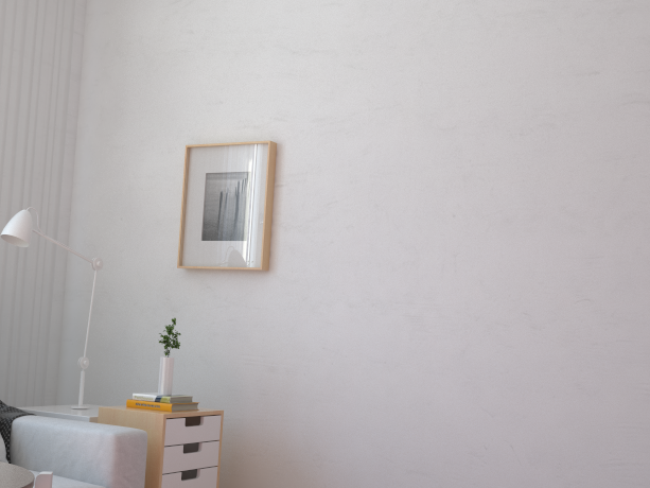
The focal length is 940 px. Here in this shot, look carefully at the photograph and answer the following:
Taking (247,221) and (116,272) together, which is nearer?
(247,221)

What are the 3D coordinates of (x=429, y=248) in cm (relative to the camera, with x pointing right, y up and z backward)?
(39, -2, -348)

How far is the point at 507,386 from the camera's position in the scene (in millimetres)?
3263

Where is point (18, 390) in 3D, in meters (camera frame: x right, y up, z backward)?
(-1.31, -0.63, -4.07)

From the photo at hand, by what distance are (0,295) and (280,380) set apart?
123 cm

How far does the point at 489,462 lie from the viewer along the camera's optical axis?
326 cm

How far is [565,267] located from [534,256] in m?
0.12

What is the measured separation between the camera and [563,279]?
3208 mm

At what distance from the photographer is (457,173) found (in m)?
3.46

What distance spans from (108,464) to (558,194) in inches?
69.3

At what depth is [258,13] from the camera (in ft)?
13.1

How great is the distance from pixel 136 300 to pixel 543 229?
1.85 meters

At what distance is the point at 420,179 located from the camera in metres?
3.53

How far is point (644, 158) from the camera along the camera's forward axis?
10.2 feet

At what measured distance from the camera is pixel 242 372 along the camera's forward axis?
383 centimetres

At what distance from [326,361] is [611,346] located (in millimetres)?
1107

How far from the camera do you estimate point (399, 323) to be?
3.50 meters

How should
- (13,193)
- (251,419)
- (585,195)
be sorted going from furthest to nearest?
(13,193), (251,419), (585,195)

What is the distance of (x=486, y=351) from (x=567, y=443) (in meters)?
0.43

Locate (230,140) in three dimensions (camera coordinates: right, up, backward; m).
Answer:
(-0.39, 0.43, -4.00)

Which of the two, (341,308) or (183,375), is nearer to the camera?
(341,308)

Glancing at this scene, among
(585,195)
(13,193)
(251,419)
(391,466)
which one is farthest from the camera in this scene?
(13,193)
